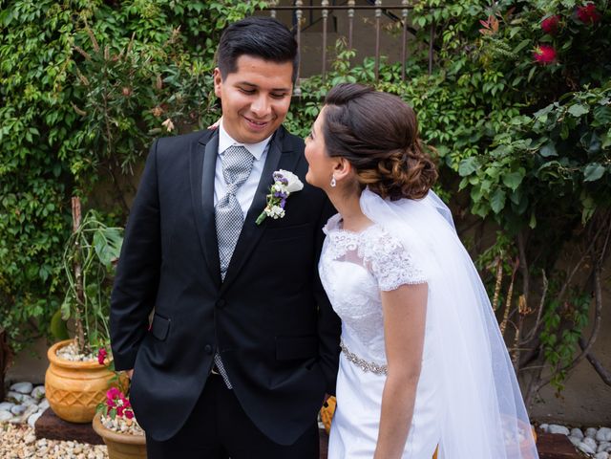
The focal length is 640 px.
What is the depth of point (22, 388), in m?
4.406
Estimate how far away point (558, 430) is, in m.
3.984
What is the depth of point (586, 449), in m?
3.801
